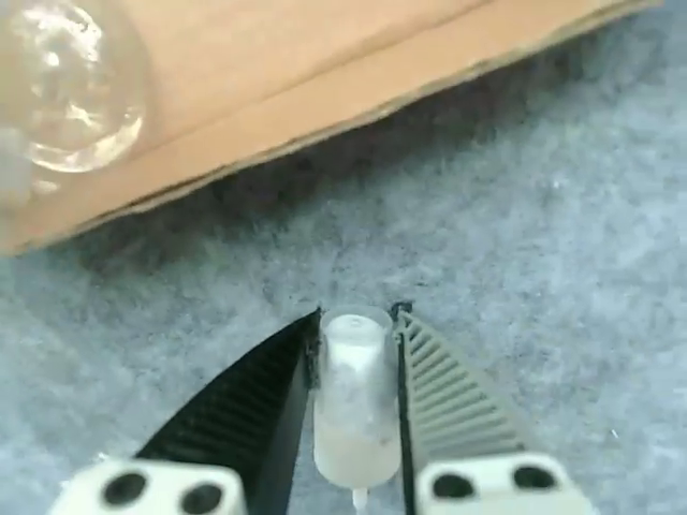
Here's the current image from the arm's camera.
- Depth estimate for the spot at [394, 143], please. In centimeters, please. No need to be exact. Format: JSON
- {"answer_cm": 10}
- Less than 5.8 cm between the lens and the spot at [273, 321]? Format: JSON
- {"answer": false}
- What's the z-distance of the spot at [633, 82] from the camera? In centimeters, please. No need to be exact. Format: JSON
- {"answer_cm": 9}
